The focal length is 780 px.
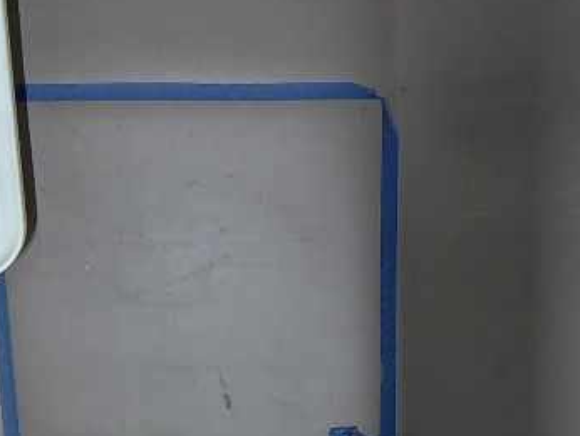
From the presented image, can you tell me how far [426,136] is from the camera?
45.5 centimetres

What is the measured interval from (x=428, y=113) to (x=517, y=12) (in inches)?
3.00

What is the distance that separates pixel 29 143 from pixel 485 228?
0.907ft

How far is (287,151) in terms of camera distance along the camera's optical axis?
0.463m

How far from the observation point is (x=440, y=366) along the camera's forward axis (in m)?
0.484

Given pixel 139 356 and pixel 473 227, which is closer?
pixel 473 227

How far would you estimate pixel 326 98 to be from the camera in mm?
454

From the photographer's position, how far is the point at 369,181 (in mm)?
463

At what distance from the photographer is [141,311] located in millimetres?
492

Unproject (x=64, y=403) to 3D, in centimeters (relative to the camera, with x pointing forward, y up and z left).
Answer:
(50.9, -11.7, 14.2)

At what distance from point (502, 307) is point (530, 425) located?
0.268 ft

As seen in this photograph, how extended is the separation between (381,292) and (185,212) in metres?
0.129

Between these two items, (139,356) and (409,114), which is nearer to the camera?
(409,114)

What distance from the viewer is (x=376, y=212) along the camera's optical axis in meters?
0.467

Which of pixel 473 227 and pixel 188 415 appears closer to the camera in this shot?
pixel 473 227

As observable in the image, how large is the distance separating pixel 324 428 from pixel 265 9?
26.2 centimetres

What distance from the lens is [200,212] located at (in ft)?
1.560

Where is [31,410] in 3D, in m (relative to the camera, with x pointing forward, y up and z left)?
(0.512, -0.122, 0.164)

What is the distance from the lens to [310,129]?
45.9cm

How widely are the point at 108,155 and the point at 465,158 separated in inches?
8.35

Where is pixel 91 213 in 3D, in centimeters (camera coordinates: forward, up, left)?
(48.1, 0.3, 11.9)
